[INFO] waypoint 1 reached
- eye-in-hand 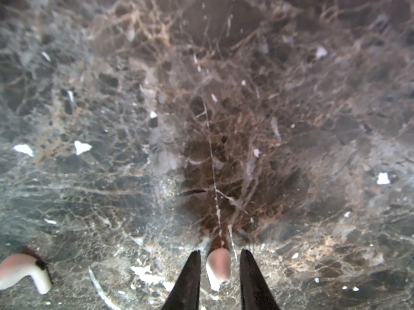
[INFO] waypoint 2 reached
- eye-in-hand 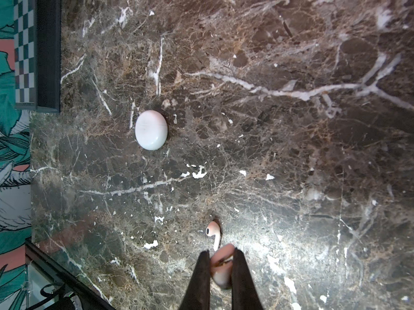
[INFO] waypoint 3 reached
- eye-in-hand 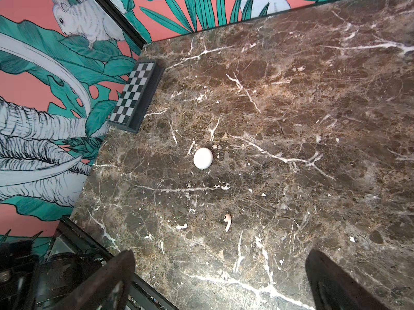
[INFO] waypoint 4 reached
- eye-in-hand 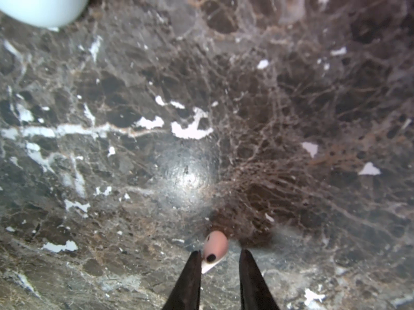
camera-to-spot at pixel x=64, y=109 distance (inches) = 4
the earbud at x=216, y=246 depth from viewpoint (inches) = 4
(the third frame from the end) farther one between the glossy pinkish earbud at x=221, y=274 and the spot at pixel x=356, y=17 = spot at pixel x=356, y=17
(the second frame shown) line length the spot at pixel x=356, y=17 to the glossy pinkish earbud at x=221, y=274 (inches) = 8
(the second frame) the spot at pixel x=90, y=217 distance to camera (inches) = 14
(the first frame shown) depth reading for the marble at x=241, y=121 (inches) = 3
